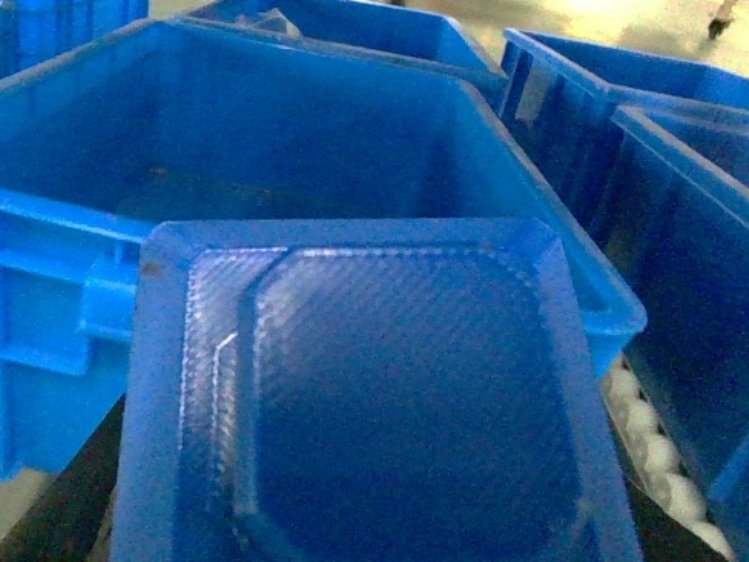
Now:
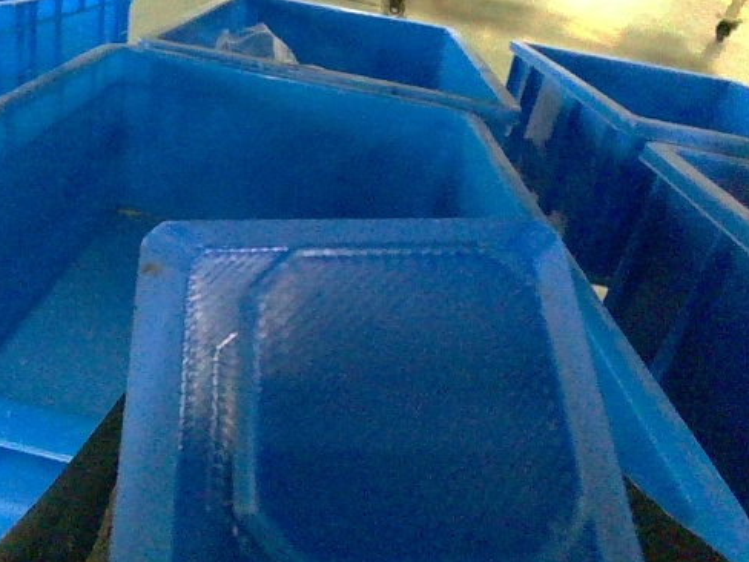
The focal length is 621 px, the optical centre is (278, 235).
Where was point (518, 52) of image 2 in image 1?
[510, 38]
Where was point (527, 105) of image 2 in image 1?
[518, 84]
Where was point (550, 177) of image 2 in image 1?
[538, 147]
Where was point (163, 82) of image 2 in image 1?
[193, 52]
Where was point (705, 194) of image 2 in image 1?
[662, 141]
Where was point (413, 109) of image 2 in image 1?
[414, 76]
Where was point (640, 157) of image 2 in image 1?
[612, 118]
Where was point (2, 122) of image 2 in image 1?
[72, 70]
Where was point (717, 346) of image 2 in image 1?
[670, 266]
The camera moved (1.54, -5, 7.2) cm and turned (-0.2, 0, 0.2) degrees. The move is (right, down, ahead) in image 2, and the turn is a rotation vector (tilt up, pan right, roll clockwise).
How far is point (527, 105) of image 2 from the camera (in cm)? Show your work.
Same point in image 1: (518, 84)
Lens distortion: small
Corrected for the turn = (518, 84) rotated by (0.2, 0, -0.2) degrees = (518, 81)
Disparity in y = 81 - 105 = -24 px
Pixels from centre = 81 - 235 = -154 px
Depth = (focal length · move down - pixels from centre · move ahead) / disparity = (621 · (-5) - (-154) · 7.2) / (-24) = (-3105 - (-1108.8)) / (-24) = -1996.2 / (-24) = 83.2 cm
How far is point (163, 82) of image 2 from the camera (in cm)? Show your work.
Same point in image 1: (193, 52)
Lens distortion: small
Corrected for the turn = (193, 52) rotated by (0.2, 0, -0.2) degrees = (192, 50)
Disparity in y = 50 - 82 = -32 px
Pixels from centre = 50 - 235 = -185 px
Depth = (focal length · move down - pixels from centre · move ahead) / disparity = (621 · (-5) - (-185) · 7.2) / (-32) = (-3105 - (-1332)) / (-32) = -1773 / (-32) = 55.4 cm
